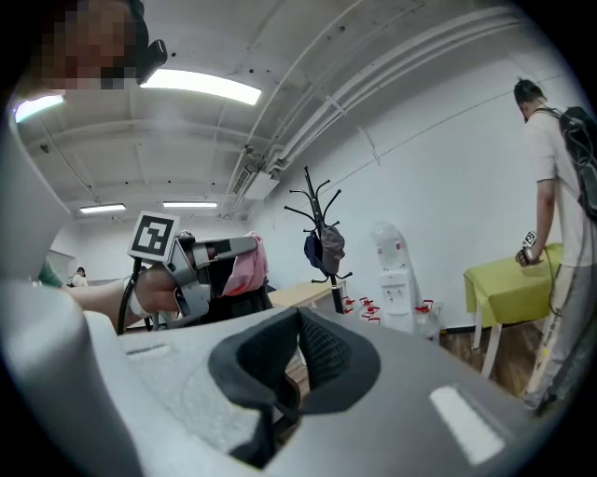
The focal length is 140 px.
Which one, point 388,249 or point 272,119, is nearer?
point 388,249

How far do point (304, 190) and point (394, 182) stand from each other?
1551 mm

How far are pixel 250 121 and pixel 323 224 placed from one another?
2.434 meters

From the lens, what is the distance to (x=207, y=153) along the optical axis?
7.312ft

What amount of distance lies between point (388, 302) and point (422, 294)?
434mm

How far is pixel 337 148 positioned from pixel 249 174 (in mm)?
1622

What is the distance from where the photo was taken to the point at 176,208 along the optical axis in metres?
3.114

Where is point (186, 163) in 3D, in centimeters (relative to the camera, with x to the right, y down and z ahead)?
(-236.0, -153.7, 223.2)

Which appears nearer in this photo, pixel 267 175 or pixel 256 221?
pixel 267 175

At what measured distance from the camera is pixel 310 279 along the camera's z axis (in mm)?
2572

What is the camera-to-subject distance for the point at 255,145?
7.856ft

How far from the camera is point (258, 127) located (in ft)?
6.886

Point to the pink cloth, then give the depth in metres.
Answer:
(249,269), 0.229 metres

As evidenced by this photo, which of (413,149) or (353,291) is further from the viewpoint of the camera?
(353,291)

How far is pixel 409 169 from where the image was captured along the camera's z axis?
1210mm

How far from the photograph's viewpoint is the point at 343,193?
1.912 metres

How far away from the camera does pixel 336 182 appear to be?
1.983 m

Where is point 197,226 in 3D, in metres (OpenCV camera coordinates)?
(-3.199, -0.333, 3.797)
